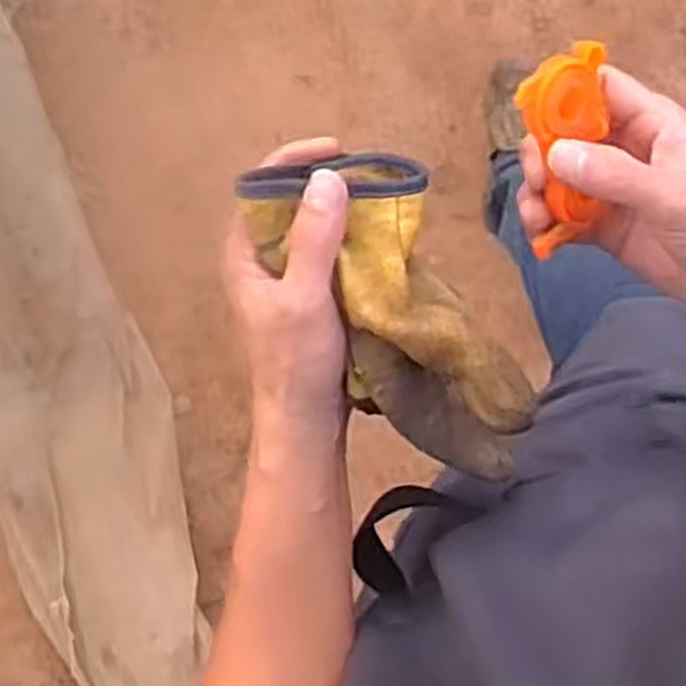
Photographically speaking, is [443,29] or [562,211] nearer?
[562,211]

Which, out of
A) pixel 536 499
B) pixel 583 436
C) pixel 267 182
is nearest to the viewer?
pixel 267 182

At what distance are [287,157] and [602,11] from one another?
1082 mm

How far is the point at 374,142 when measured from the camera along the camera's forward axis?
4.576 feet

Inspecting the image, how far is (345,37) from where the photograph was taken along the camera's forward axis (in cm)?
141.2

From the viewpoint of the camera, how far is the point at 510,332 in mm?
1410

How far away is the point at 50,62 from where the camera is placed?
1419 mm

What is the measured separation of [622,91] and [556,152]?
0.053m

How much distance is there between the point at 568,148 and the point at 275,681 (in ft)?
0.882

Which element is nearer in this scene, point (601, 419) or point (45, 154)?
point (601, 419)

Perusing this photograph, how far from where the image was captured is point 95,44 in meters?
1.421

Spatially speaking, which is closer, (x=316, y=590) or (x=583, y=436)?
(x=316, y=590)

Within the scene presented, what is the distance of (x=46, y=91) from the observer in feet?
4.664

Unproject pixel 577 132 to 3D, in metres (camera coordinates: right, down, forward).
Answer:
(0.102, -0.092, 0.420)

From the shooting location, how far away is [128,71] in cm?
142.7

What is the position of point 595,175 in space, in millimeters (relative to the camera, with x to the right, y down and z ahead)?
(106, -70, 405)

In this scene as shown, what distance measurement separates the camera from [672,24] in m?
1.349

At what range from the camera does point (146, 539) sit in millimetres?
1441

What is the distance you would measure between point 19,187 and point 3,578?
0.581 metres

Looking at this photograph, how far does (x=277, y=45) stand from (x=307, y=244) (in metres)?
1.057

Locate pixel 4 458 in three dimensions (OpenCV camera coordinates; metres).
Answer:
(-0.486, 0.165, 1.448)

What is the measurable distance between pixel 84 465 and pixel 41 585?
192mm

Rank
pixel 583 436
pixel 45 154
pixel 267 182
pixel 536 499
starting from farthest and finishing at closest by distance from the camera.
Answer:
1. pixel 45 154
2. pixel 583 436
3. pixel 536 499
4. pixel 267 182
